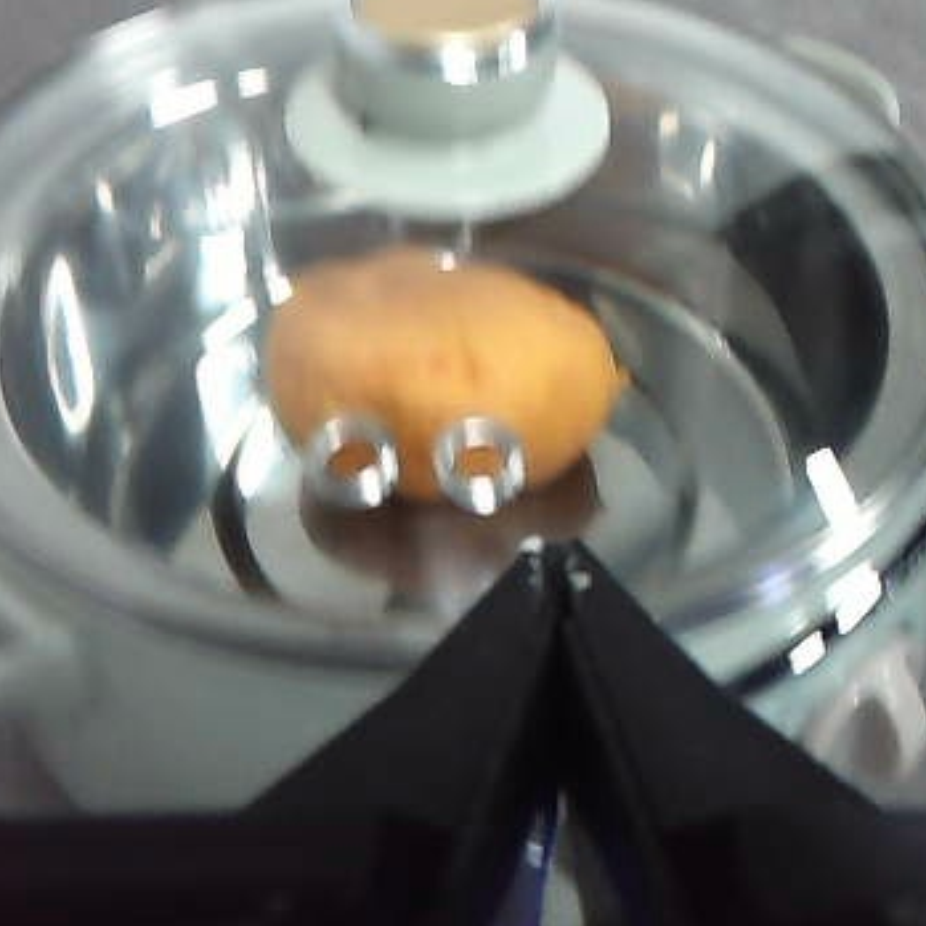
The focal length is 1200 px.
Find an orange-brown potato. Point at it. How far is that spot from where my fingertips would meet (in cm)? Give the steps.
Where the fingertips would meet: at (555, 582), depth ~ 13.3 cm
Orange-brown potato: at (396, 338), depth ~ 30.2 cm
Forward = object depth - fingertip depth = 30.2 - 13.3 = 16.9 cm
Right of the fingertips ~ -4.0 cm
Down from the fingertips ~ -2.7 cm
Total distance = sqrt(forward**2 + right**2 + down**2) = sqrt(16.9**2 + (-4.0)**2 + (-2.7)**2) = 17.6 cm
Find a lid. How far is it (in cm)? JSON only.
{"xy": [351, 285], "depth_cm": 32.0}
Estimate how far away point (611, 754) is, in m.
0.088
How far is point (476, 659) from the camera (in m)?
0.101
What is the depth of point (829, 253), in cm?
32.5
